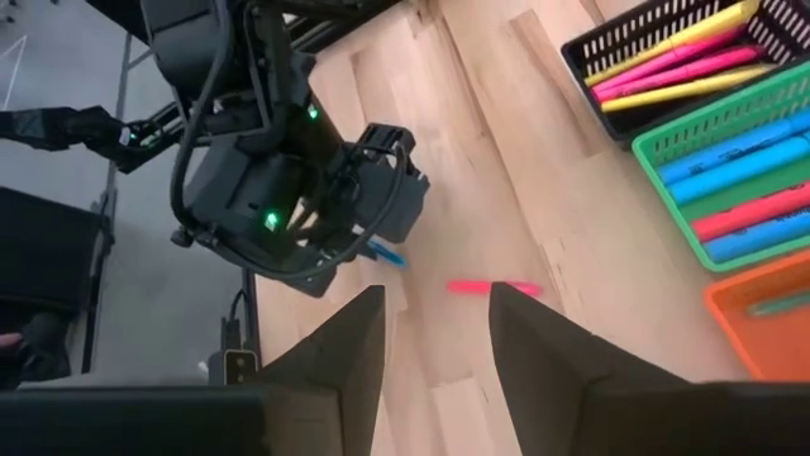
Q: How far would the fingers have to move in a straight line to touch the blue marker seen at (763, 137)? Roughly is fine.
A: 35 centimetres
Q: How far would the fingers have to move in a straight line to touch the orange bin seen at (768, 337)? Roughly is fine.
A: 31 centimetres
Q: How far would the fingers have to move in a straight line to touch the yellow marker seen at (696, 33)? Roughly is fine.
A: 39 centimetres
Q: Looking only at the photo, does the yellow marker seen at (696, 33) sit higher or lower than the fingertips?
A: higher
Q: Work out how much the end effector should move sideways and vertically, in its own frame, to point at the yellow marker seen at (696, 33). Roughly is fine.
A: right: 24 centimetres / up: 9 centimetres
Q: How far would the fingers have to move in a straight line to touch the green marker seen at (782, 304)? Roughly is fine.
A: 31 centimetres
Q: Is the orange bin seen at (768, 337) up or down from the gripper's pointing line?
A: down
